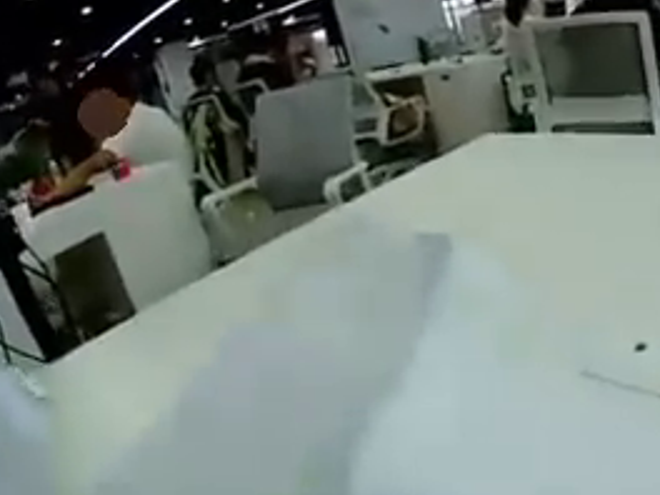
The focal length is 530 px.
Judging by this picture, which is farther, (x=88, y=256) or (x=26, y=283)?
(x=88, y=256)

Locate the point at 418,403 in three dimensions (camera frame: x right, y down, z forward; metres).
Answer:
(0.054, 0.095, 0.308)

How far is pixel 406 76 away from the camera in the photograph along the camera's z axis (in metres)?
3.704

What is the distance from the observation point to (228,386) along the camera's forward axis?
0.382 metres

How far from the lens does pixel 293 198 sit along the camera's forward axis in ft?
6.901

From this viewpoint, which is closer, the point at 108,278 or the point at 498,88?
the point at 108,278

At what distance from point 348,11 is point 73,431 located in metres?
5.776

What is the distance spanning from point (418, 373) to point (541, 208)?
1.011 feet

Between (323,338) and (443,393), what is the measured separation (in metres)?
0.131

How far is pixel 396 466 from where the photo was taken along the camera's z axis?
0.862 ft

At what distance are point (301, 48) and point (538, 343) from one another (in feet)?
18.231

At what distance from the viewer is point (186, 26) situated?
5163 mm

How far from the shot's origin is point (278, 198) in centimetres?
212.7

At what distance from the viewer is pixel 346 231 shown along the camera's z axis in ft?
2.135

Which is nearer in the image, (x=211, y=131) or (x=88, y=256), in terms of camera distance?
(x=88, y=256)

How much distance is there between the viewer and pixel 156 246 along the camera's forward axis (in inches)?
80.78

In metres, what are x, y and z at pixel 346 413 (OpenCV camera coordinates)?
(0.010, 0.104, 0.318)

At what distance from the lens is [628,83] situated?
1.579 metres

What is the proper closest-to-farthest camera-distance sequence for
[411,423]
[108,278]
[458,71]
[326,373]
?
[411,423] < [326,373] < [108,278] < [458,71]

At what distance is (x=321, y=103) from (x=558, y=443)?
1.901m

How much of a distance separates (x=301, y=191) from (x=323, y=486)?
1.853 m

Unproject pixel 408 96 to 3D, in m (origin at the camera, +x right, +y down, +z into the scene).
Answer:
(0.577, -1.126, 3.762)

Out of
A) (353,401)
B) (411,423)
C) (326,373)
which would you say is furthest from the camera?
(326,373)
